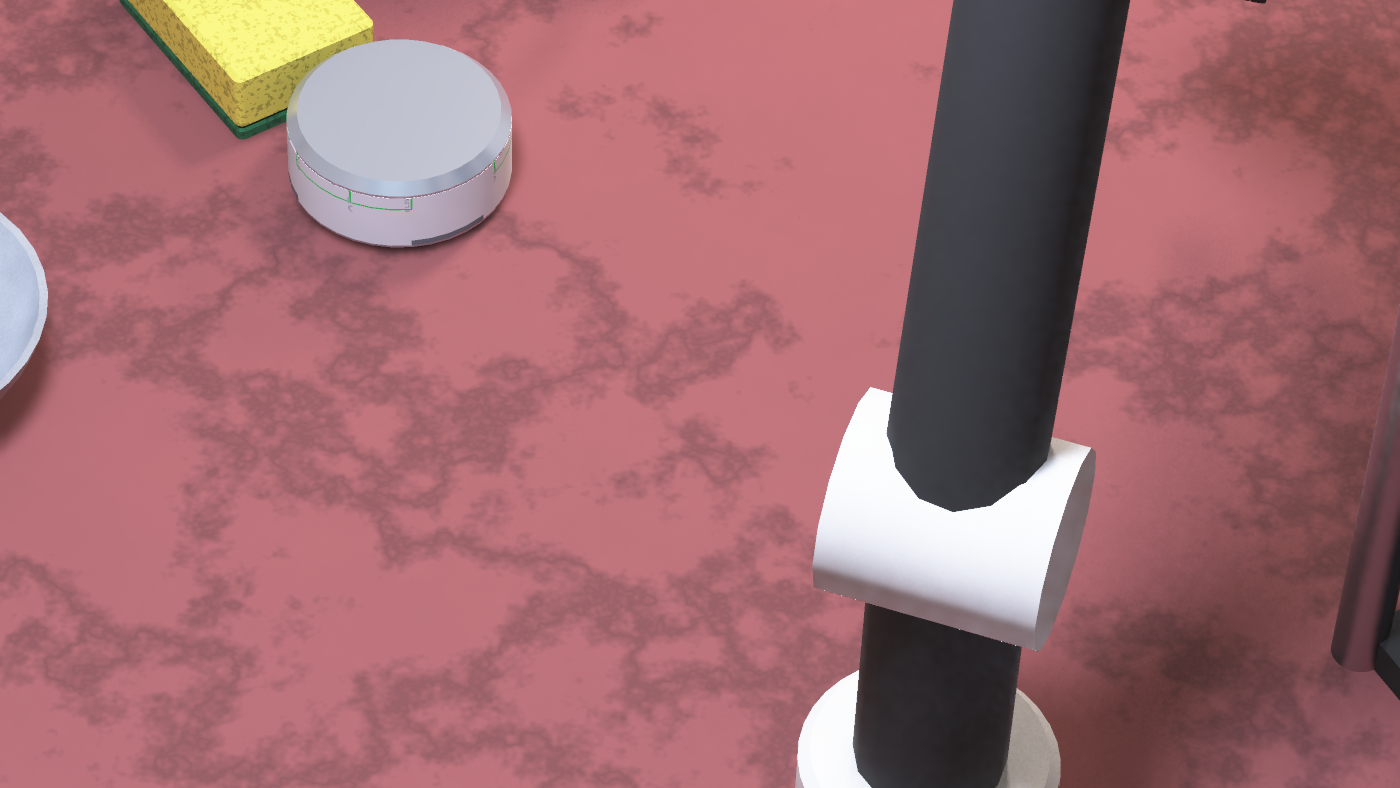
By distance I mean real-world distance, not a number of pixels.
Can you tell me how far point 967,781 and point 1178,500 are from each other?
19.6 cm

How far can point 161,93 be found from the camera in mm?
1865

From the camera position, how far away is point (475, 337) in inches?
70.18

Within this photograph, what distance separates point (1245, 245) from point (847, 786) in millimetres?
334

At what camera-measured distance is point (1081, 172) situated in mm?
1427

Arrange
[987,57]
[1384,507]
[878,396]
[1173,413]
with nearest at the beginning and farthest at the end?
[987,57]
[878,396]
[1384,507]
[1173,413]

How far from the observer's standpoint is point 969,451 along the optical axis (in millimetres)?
1478

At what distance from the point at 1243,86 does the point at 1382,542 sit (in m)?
0.304

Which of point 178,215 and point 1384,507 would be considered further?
point 178,215

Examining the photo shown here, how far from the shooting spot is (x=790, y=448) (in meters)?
1.750

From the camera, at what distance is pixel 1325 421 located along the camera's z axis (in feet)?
5.799

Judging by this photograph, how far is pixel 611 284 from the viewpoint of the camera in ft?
5.917

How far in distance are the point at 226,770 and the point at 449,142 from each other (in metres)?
0.283

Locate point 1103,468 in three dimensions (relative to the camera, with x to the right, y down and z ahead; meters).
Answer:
(0.147, 0.027, 1.748)

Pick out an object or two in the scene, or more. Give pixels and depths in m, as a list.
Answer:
- can (399, 143): 1.801 m

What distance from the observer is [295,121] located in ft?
5.932

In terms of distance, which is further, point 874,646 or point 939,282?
point 874,646

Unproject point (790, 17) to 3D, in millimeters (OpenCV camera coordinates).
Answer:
(36, -149, 1906)
